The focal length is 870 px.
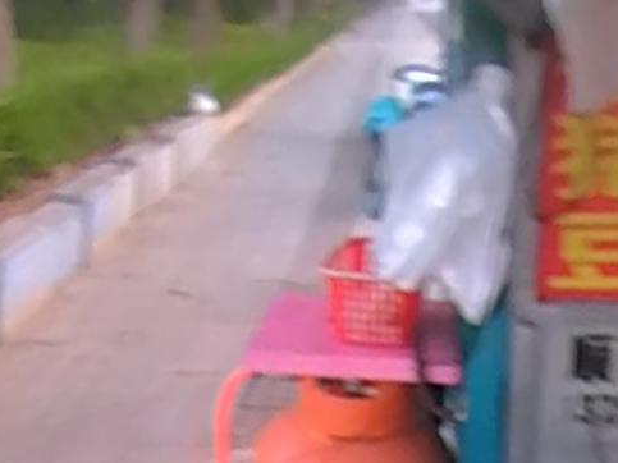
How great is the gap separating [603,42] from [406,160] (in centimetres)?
28.0

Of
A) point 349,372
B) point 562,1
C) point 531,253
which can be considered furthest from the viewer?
point 349,372

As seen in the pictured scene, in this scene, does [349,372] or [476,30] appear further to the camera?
[349,372]

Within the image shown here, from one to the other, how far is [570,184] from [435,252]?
196 mm

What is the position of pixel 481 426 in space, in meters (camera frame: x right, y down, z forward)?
(0.228, 0.257, 1.159)

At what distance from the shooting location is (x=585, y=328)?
105.2 centimetres

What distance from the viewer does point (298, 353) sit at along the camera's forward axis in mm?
1317

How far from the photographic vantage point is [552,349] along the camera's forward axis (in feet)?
3.477

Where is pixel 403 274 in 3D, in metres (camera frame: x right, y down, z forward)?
(0.124, 0.056, 1.143)

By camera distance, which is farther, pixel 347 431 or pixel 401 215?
pixel 347 431

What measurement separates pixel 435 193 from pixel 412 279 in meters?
0.126

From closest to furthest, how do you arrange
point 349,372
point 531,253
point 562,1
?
point 562,1 → point 531,253 → point 349,372

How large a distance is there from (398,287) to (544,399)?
231 millimetres

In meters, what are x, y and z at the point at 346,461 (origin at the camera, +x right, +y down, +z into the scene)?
(0.053, 0.330, 1.256)

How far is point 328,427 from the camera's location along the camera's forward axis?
127.9 cm

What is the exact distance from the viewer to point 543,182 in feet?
3.308

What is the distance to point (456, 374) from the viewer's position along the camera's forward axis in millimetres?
1179

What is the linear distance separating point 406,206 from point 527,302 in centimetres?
19.5

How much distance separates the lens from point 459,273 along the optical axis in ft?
3.654

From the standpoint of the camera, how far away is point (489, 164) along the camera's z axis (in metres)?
1.036

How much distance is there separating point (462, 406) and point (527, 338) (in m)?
0.167

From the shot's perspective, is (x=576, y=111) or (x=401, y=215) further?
(x=401, y=215)

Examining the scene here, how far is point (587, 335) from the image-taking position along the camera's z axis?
105.6cm
